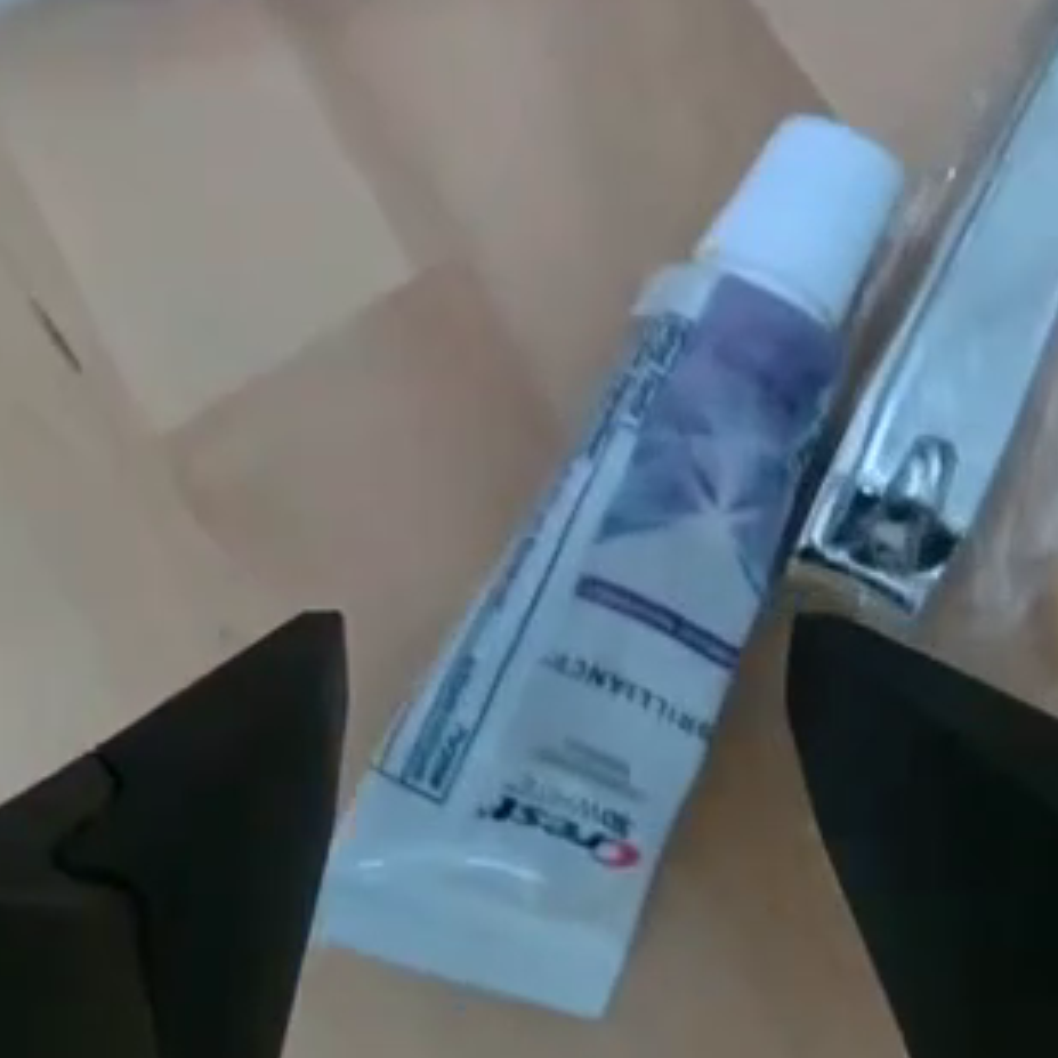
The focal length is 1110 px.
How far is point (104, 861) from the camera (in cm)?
6.2
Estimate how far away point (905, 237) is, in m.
0.127
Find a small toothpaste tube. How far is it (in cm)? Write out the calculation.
Pixel: (611, 669)
Edges: (448, 980), (790, 125)
Size in pixels = sqrt((790 - 448)^2 + (980 - 125)^2) = 921 px
True size: about 9.9 cm
Distance = focal length * true size / size in pixels = 1110 * 9.9 / 921 = 11.9 cm
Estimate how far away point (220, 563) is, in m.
0.139
